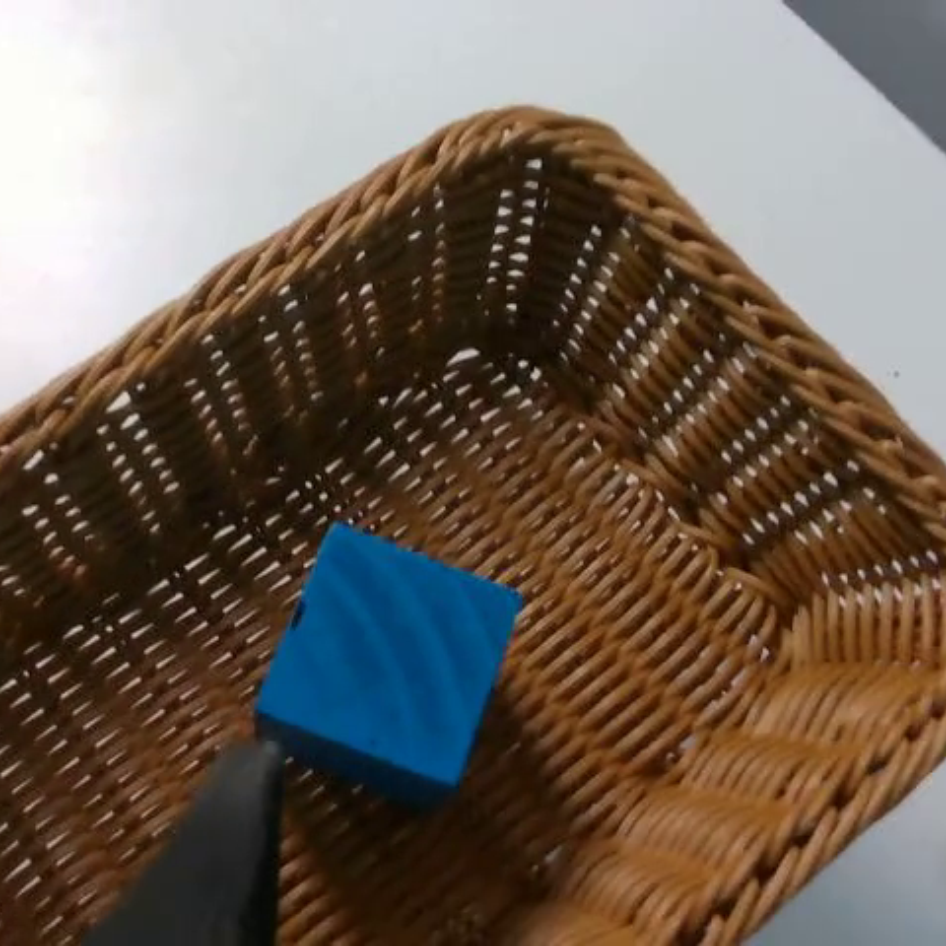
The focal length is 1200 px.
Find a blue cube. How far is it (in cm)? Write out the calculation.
Location: (383, 671)
Endpoints: (287, 631), (484, 706)
Apparent size = √((484 - 287)² + (706 - 631)²) = 211 px
Actual size ≈ 4.7 cm
Distance = focal length · actual size / apparent size = 1200 · 4.7 / 211 = 26.7 cm
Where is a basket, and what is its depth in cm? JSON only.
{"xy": [501, 359], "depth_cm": 42.7}
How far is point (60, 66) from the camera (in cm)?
52.9
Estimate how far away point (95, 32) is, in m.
0.537
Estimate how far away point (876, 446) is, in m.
0.312
